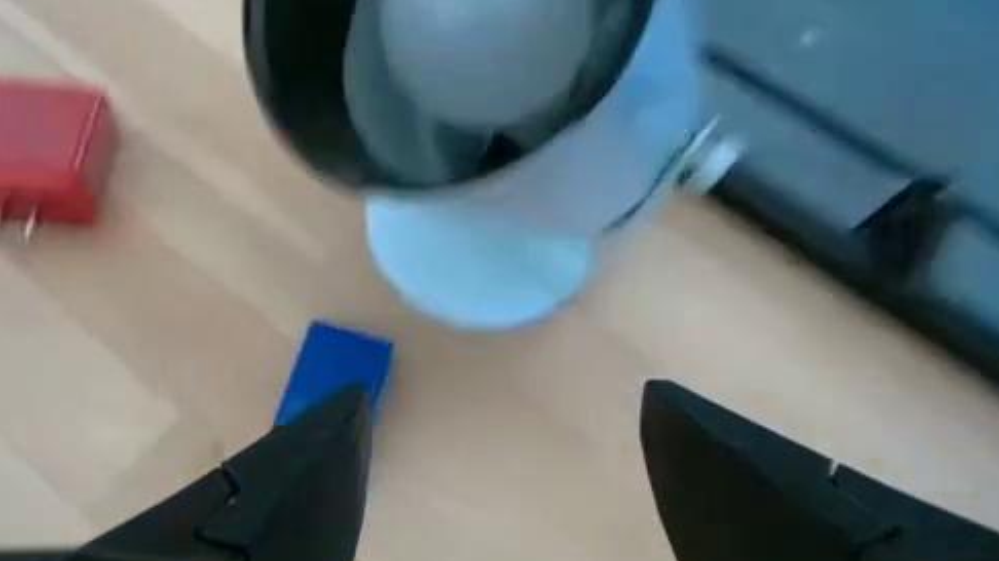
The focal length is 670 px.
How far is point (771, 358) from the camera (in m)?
0.306
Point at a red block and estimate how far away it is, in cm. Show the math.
Location: (35, 165)
Edges: (30, 216), (42, 83)
Apparent size = sqrt((42 - 30)^2 + (216 - 83)^2) = 134 px
Real size: about 5.8 cm
Distance = focal length * real size / apparent size = 670 * 5.8 / 134 = 29.0 cm
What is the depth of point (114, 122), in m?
0.300
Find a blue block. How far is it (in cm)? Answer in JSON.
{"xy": [342, 354], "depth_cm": 26.1}
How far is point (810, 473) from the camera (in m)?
0.072
